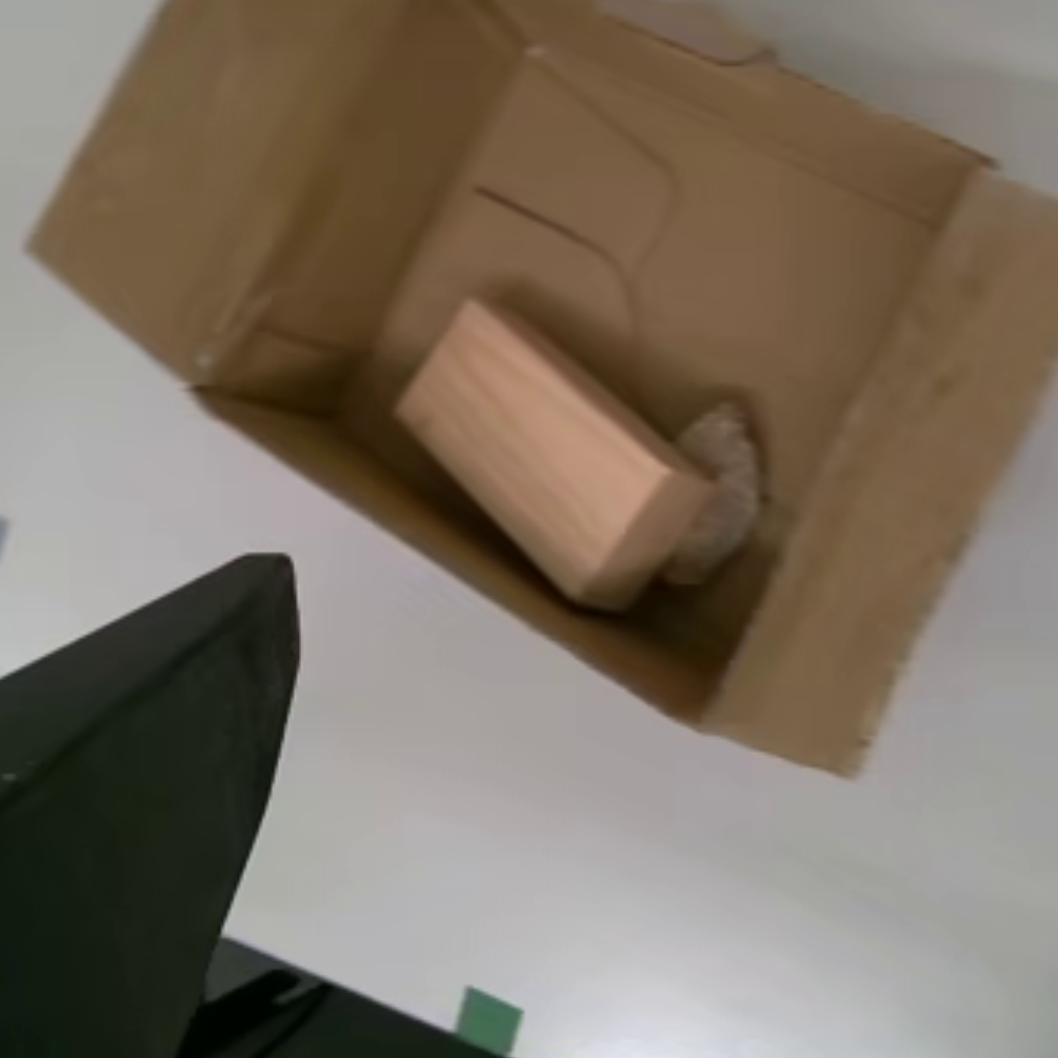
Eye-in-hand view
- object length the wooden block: 13 cm
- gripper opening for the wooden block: 6 cm
